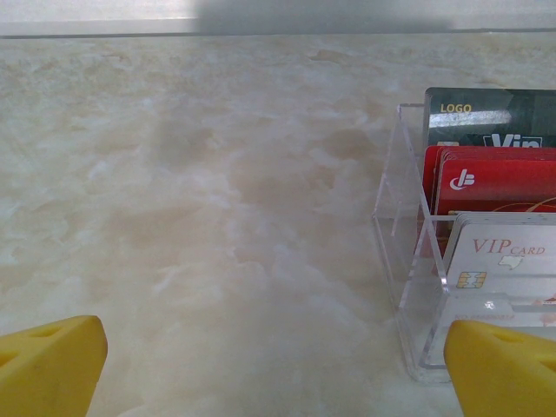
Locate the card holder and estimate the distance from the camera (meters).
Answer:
(401,217), 0.209 meters

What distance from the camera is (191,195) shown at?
0.219 m

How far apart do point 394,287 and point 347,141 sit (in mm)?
123

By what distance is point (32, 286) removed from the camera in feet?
0.573

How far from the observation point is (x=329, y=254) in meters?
0.190

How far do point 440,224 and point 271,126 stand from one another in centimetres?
16.0

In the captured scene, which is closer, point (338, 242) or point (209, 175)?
point (338, 242)

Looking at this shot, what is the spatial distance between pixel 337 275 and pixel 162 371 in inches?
3.79

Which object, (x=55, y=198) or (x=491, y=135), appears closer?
(x=491, y=135)

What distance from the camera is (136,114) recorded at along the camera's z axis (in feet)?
0.910

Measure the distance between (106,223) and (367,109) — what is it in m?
0.220

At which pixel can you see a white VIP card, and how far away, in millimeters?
[504,261], 138 millimeters

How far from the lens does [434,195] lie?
155 millimetres

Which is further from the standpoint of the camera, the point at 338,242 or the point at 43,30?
the point at 43,30

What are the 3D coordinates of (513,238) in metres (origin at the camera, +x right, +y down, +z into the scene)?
(0.096, 0.011, 0.134)

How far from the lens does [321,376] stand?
14.9 cm

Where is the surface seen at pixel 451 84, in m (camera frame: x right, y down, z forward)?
(0.168, -0.119, 0.317)

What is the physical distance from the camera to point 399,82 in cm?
31.8

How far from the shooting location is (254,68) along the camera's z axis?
0.332 m
